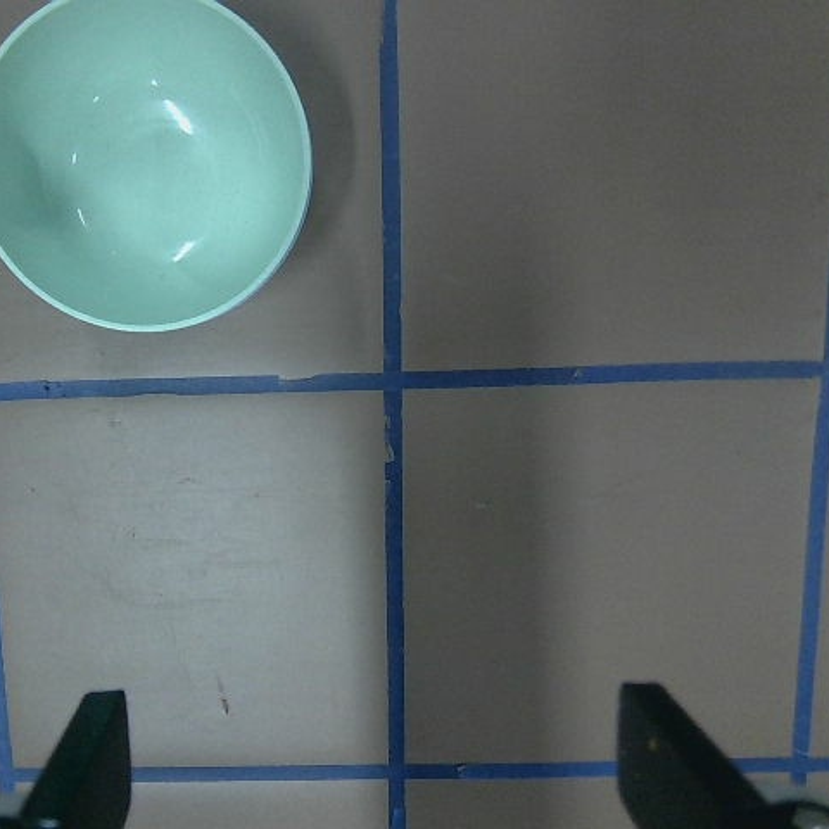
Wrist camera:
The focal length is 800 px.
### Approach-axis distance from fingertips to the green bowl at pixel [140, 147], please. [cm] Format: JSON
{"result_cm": 28.4}

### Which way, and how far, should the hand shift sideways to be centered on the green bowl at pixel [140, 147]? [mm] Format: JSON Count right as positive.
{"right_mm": -102}

